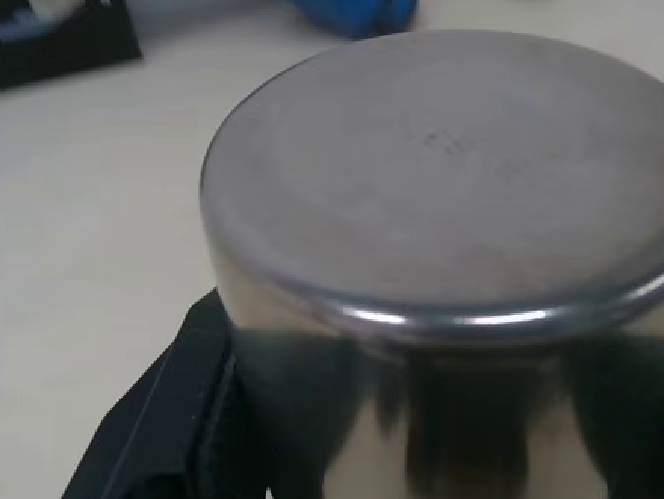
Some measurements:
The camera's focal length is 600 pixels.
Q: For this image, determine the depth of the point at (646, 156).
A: Approximately 5.8 centimetres.
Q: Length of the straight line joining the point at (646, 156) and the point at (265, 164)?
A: That's roughly 4.0 centimetres.
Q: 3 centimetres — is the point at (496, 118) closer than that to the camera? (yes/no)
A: No.
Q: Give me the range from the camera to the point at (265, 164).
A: It's about 6.3 centimetres away.
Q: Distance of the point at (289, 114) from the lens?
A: About 6.9 centimetres from the camera.
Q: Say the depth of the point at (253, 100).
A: Somewhere near 7.2 centimetres.
